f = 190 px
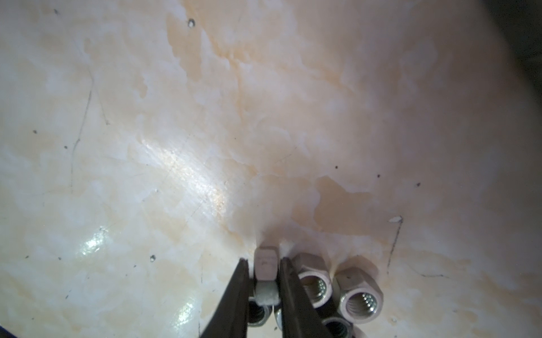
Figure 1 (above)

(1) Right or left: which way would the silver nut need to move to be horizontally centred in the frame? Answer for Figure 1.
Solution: Left
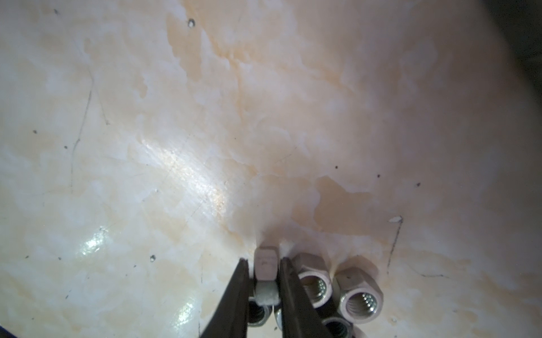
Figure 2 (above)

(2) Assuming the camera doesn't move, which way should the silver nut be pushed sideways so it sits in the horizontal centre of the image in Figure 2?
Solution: Left
